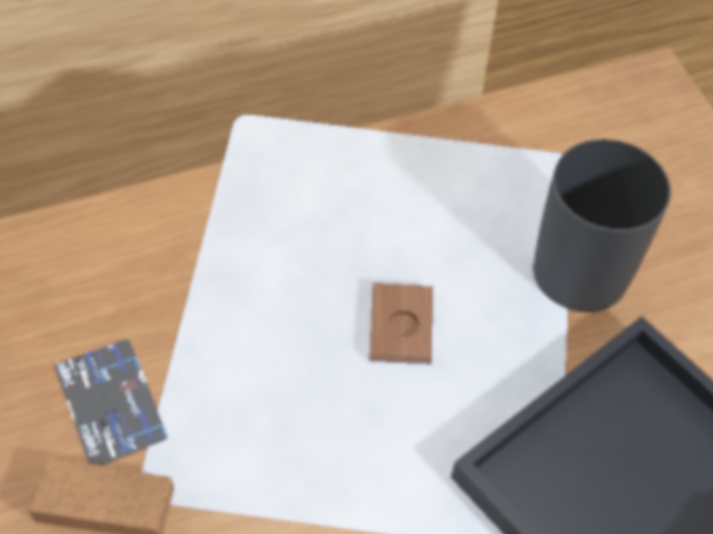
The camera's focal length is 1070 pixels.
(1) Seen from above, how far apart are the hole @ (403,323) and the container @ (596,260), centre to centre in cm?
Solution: 14.6
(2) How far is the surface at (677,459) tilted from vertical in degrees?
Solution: 90
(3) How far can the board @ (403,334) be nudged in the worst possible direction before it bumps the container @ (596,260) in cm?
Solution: 7.7
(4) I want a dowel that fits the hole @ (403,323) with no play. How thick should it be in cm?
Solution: 2.2
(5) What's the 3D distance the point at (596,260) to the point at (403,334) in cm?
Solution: 14.4
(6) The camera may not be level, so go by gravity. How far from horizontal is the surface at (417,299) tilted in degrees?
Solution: 0
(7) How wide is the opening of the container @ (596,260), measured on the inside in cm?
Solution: 7.7
